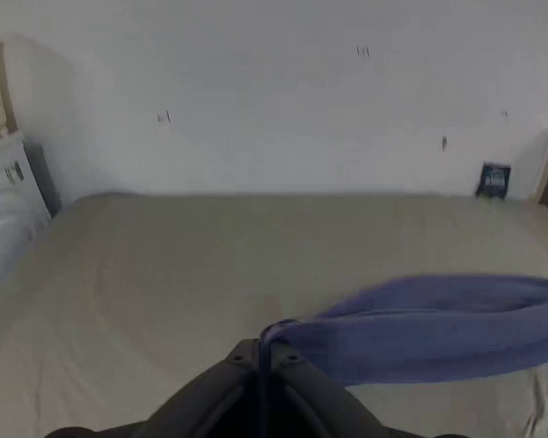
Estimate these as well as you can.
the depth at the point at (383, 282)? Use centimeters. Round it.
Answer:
53 centimeters or so.
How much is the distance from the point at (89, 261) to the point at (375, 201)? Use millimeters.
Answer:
I'd say 852 millimeters.
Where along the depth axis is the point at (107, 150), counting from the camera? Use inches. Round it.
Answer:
That's 35 inches.
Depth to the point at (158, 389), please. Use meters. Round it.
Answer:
The point at (158, 389) sits about 0.33 meters away.
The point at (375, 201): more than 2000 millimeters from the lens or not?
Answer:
No.
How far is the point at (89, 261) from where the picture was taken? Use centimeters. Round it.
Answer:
59 centimeters, roughly.
